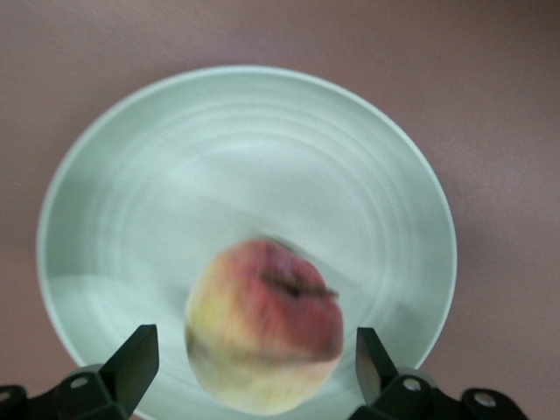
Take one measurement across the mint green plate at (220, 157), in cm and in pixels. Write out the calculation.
Real span ≈ 22.1 cm
Edge pixels: (38, 243), (455, 243)
Span in the image = 455 - 38 = 417 px
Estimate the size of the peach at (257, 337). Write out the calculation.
Real span ≈ 8.1 cm
Edge pixels: (217, 398), (307, 262)
Span in the image = √((307 - 217)² + (398 - 262)²) = 163 px
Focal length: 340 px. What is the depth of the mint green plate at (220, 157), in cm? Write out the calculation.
Distance from the camera = focal length × real span / span in the image = 340 × 22.1 / 417 = 18.0 cm
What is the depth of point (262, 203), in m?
0.20
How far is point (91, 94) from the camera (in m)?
0.18
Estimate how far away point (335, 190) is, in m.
0.19
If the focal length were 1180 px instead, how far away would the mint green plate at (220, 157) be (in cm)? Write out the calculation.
Distance from the camera = focal length × real span / span in the image = 1180 × 22.1 / 417 = 62.5 cm
